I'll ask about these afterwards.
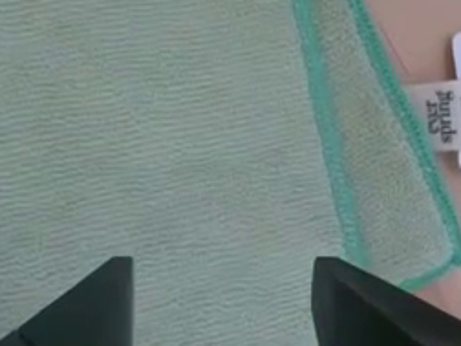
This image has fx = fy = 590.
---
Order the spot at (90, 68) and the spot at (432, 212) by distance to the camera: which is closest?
The spot at (90, 68).
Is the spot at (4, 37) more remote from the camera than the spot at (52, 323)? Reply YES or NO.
YES.
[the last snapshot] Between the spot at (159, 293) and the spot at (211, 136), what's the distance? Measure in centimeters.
5.3 cm.
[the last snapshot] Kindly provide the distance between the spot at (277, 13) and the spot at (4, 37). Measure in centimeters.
8.8 cm.
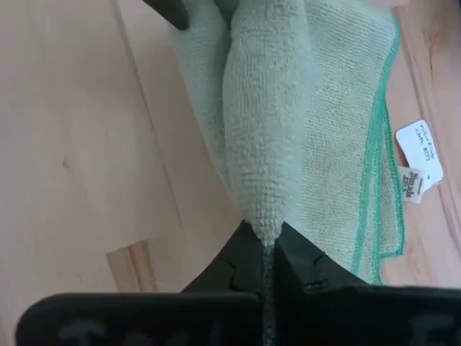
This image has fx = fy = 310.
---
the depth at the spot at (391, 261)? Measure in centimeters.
22.3 cm.
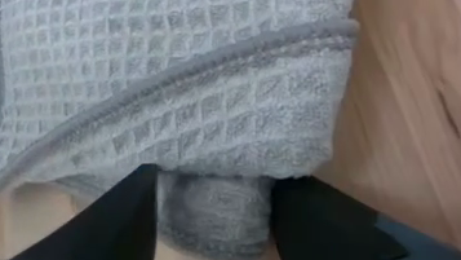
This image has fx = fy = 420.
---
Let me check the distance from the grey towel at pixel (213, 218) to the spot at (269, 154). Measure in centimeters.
2.3 cm.
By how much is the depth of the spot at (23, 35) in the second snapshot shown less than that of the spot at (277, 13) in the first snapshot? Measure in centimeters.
4.0 cm.
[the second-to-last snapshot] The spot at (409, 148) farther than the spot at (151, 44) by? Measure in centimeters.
5.6 cm.
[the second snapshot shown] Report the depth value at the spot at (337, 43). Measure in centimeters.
19.8 cm.
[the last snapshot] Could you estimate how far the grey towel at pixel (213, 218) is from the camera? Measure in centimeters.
10.4 cm.
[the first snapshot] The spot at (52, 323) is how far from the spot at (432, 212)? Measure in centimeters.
17.1 cm.
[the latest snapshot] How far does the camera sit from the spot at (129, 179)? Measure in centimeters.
9.2 cm.
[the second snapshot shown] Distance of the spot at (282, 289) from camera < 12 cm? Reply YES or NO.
YES.
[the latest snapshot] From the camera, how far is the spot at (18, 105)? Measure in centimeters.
14.1 cm.
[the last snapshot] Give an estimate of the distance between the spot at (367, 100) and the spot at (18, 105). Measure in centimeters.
11.5 cm.
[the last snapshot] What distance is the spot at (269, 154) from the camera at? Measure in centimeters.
9.4 cm.
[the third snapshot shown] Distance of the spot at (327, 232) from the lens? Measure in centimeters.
7.7 cm.
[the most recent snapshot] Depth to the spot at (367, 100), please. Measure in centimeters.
9.8 cm.
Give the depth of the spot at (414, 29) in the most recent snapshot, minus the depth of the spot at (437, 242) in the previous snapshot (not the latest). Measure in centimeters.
-14.2 cm.
